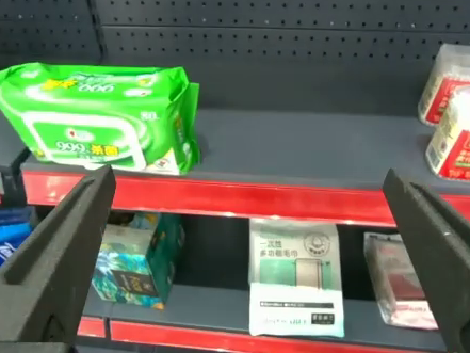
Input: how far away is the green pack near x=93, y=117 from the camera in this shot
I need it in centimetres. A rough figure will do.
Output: I'd say 32cm.
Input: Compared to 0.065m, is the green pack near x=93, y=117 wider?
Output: yes
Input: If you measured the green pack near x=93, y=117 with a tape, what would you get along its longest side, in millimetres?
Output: I make the green pack near x=93, y=117 about 187mm.
